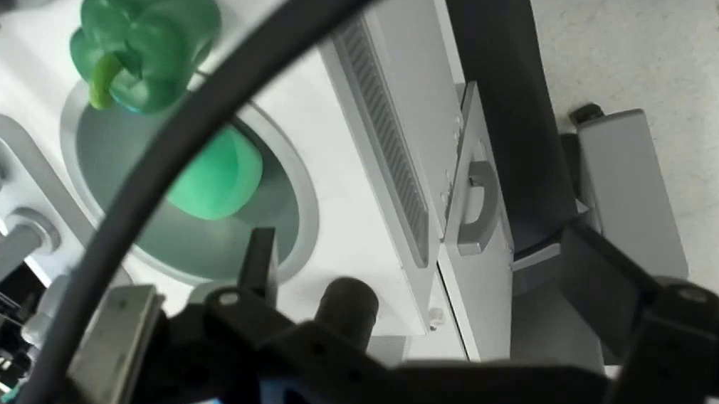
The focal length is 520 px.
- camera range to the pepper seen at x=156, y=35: 18.9 centimetres
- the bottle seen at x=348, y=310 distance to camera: 29.4 centimetres
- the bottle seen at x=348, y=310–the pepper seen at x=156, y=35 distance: 17.6 centimetres
